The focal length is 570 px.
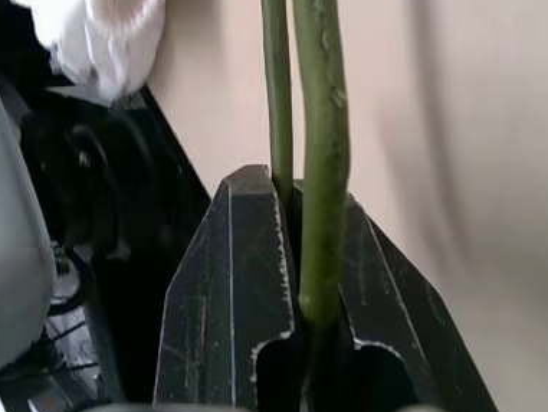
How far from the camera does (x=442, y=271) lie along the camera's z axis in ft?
0.432

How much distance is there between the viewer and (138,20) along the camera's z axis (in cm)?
18.0

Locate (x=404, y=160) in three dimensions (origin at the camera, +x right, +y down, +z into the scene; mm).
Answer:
(30, -11, 132)

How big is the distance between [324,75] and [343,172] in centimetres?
1.0

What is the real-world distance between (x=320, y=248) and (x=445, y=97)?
7.1cm

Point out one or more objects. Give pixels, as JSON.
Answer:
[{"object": "olive wire", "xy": [304, 55]}]

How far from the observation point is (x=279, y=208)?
76 mm

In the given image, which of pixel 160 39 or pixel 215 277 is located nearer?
pixel 215 277

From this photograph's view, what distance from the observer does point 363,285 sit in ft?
0.220

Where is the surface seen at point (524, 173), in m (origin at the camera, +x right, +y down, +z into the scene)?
(0.048, -0.006, 0.111)

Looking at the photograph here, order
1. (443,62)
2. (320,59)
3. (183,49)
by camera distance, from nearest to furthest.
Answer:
(320,59) < (443,62) < (183,49)

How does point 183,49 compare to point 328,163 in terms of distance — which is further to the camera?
point 183,49

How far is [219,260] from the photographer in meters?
0.068

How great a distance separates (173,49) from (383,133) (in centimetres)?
9.5

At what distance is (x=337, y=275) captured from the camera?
64mm

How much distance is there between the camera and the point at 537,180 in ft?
0.358

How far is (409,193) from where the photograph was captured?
0.438ft
